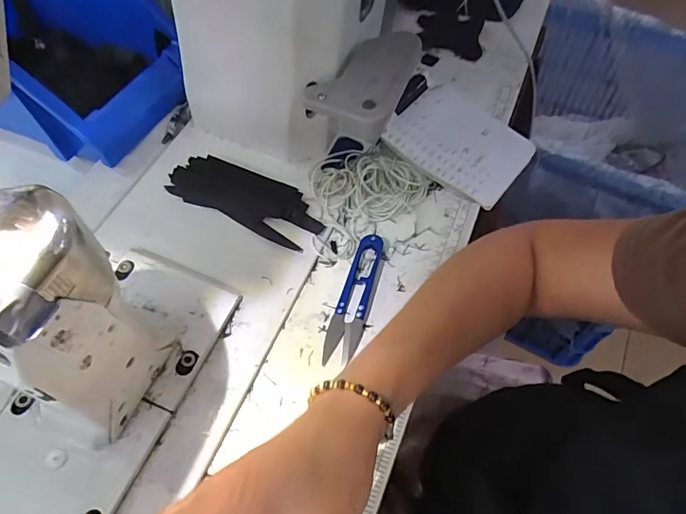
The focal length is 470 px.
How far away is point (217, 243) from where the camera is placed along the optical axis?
0.401 meters

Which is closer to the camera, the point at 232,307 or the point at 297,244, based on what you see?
the point at 232,307

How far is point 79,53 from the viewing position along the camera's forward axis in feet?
1.704

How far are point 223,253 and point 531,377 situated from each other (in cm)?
38.4

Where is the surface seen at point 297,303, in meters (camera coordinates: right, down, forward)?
(-0.038, 0.038, 0.383)

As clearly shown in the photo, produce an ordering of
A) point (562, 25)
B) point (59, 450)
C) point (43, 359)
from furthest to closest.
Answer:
point (562, 25) → point (59, 450) → point (43, 359)

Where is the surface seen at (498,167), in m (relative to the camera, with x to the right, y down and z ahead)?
(0.149, -0.086, 0.448)

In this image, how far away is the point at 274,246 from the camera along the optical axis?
1.312ft

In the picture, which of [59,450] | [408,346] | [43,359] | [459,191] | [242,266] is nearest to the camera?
[43,359]

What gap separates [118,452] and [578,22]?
937 millimetres

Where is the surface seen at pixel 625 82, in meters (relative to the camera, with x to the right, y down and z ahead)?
(0.535, -0.330, 0.883)

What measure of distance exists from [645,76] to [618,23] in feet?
0.365

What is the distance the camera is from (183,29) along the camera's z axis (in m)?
0.376

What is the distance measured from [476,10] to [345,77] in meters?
0.292

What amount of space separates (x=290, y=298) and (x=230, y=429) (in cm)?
10.8

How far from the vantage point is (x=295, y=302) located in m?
0.383

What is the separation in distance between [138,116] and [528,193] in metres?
0.543

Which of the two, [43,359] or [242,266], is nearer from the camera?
[43,359]

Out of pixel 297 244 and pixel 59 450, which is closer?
pixel 59 450

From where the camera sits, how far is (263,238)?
40.2 cm

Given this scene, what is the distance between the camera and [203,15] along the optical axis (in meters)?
0.354

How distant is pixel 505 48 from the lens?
0.548m

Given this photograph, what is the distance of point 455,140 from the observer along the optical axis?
0.456 m
